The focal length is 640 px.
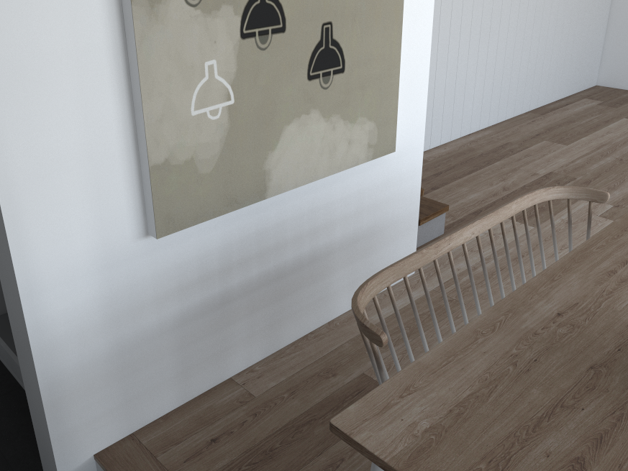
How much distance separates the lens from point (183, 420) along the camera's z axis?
2523mm

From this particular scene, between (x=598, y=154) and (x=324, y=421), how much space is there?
12.7ft

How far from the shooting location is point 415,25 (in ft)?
9.48

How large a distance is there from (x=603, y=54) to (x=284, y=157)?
6182 mm

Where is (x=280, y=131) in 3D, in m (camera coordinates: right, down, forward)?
(-0.13, -0.40, 2.42)

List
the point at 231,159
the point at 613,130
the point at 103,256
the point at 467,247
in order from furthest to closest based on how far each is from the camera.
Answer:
1. the point at 613,130
2. the point at 467,247
3. the point at 231,159
4. the point at 103,256

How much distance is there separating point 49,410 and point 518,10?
5258 mm

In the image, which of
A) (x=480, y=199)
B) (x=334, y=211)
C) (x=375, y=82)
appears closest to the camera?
(x=375, y=82)

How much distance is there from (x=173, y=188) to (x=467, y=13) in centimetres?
393

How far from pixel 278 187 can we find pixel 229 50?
60 cm

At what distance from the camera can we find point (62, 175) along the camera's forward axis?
1.90m

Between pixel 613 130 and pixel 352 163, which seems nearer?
pixel 352 163

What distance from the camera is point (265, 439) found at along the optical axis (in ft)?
8.01

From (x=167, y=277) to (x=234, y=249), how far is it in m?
0.31

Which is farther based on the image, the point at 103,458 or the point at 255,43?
the point at 103,458

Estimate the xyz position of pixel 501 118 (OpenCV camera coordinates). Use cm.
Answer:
(180, -113, 619)

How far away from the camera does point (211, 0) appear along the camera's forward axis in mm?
2012

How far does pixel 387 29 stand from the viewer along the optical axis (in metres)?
2.67

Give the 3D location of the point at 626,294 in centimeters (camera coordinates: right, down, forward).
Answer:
(93, 17, 196)

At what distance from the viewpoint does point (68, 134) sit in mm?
1878

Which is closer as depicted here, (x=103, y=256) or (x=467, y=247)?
(x=103, y=256)

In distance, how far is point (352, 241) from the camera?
3.07 metres

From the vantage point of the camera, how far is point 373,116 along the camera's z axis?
2.79 meters
